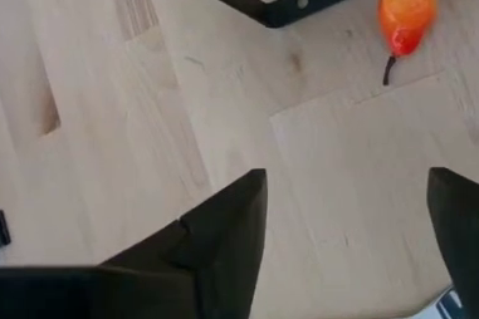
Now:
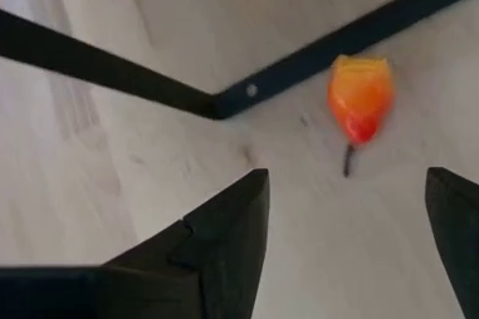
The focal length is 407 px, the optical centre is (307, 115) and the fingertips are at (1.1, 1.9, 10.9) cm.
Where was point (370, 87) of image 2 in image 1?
[418, 3]
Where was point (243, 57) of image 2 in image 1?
out of view
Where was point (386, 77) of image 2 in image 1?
out of view
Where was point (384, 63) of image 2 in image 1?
out of view
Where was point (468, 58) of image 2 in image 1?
out of view
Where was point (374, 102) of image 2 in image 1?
[419, 17]
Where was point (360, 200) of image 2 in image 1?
[397, 107]
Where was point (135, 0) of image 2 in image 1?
out of view
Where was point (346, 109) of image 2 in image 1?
[394, 23]
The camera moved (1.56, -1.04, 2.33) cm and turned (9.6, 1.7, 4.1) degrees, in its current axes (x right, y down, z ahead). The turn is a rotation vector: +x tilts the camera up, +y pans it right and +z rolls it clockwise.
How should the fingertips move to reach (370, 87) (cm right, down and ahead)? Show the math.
Same point in image 1: (418, 3)
Lens distortion: small
With the camera's turn undone = (418, 3) rotated by (-9.6, -1.7, -4.1) degrees = (396, 67)
Disparity in x = 396 - 370 = 26 px
Pixels from centre = 396 - 307 = 89 px
Depth = (focal length * move right - pixels from centre * move ahead) / disparity = (407 * 1.56 - 89 * 2.33) / 26 = (634.92 - 207.37) / 26 = 427.55 / 26 = 16.4 cm
Right of the camera = (x - centre x) * depth / focal length = (370 - 307) * 16.4 / 407 = 2.5 cm
Down from the camera = (y - centre y) * depth / focal length = (87 - 115) * 16.4 / 407 = -1.1 cm
Offset = (right, down, depth) - fingertips = (2.5, -1.1, 16.4) - (1.1, 1.9, 10.9) = (1.4, -3.0, 5.5) cm
Is that point where the fingertips would close? no
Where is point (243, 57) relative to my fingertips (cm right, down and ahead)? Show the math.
Same point in image 1: out of view, so can't triangulate
Estimated depth ≈ 20.1 cm
Right of the camera = (x - centre x) * depth / focal length = (243 - 307) * 20.1 / 407 = -3.2 cm
Down from the camera = (y - centre y) * depth / focal length = (57 - 115) * 20.1 / 407 = -2.9 cm
Offset = (right, down, depth) - fingertips = (-3.2, -2.9, 20.1) - (1.1, 1.9, 10.9) = (-4.3, -4.8, 9.2) cm
Is that point where the fingertips would close? no
